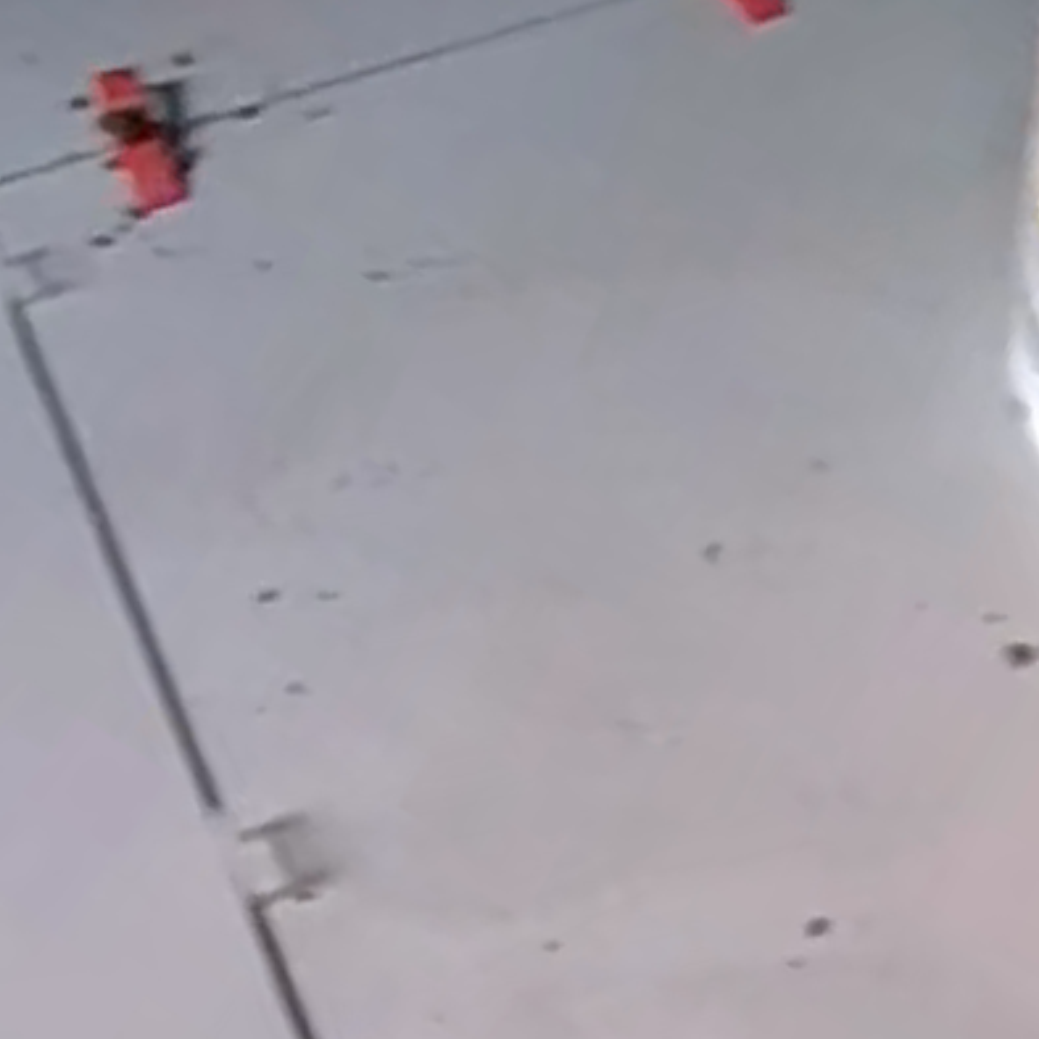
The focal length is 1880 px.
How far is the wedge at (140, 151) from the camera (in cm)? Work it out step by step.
Edge pixels: (126, 66), (160, 212)
Physical span ≈ 6.5 cm
Span in pixels = √((160 - 126)² + (212 - 66)²) = 150 px
Distance = focal length × physical span / span in pixels = 1880 × 6.5 / 150 = 81.5 cm
